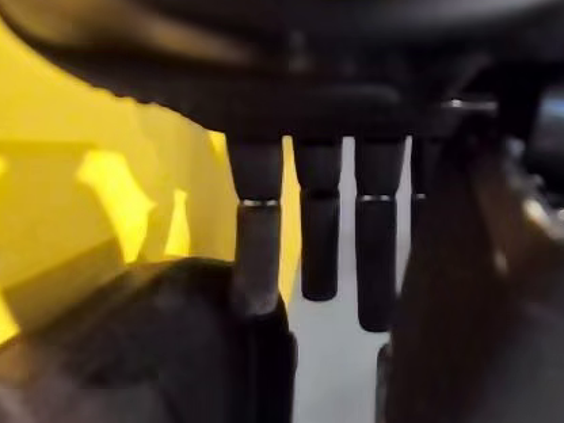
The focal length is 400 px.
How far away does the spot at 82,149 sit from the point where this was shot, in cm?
10.9 cm

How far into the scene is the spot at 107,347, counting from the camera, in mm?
80 mm

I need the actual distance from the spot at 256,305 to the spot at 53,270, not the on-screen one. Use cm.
4.8 cm

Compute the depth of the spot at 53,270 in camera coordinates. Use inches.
4.0 in

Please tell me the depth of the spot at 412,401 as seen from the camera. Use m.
0.062 m

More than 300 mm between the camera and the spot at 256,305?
no

